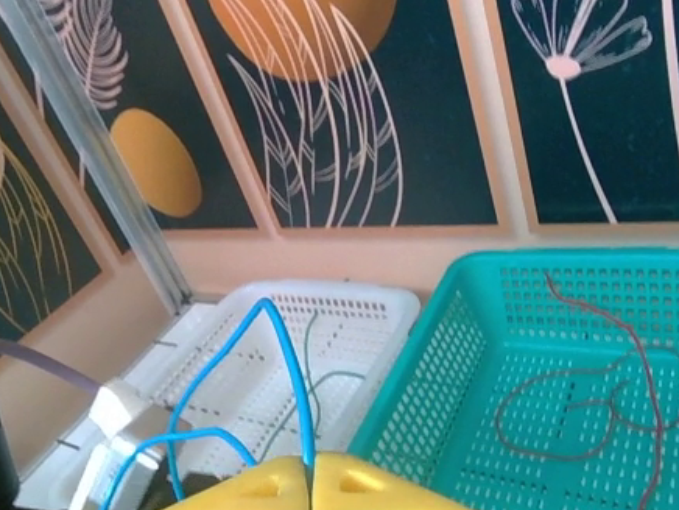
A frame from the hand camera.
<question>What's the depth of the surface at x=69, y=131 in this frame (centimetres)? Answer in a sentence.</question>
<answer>From the viewpoint of this photo, the surface at x=69, y=131 is 89.1 cm away.</answer>
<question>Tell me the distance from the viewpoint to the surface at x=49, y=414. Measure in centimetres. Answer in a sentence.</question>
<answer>The distance between the lens and the surface at x=49, y=414 is 85.3 cm.</answer>
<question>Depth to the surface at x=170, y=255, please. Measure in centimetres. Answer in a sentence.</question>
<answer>The range from the camera to the surface at x=170, y=255 is 102.0 cm.</answer>
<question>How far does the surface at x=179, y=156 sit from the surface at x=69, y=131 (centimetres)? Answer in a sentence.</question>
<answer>Between the surface at x=69, y=131 and the surface at x=179, y=156, the distance is 18.0 cm.</answer>
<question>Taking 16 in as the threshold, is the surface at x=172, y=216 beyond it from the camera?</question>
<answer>yep</answer>
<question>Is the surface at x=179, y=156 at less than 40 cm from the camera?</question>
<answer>nope</answer>
